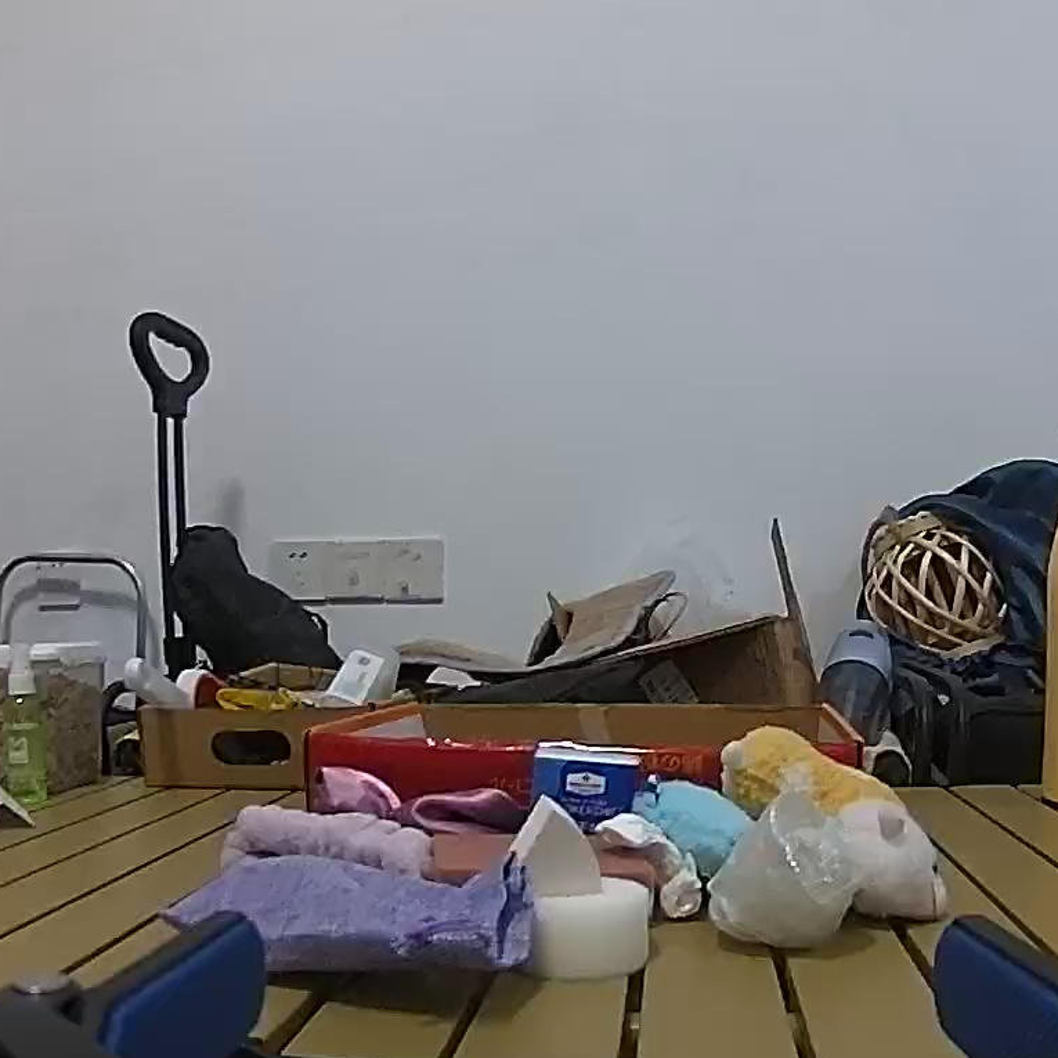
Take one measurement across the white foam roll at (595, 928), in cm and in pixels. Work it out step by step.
Physical span ≈ 4.6 cm
Opposite edges: (533, 924), (647, 932)
Span in pixels = √((647 − 533)² + (932 − 924)²) = 114 px
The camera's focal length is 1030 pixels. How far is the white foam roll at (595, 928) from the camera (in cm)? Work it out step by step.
Depth = focal length × physical span / span in pixels = 1030 × 4.6 / 114 = 41.6 cm
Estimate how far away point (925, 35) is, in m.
1.282
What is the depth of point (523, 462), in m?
1.370
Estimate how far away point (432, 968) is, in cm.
39.6
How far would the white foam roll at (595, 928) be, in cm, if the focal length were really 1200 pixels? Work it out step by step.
Depth = focal length × physical span / span in pixels = 1200 × 4.6 / 114 = 48.4 cm
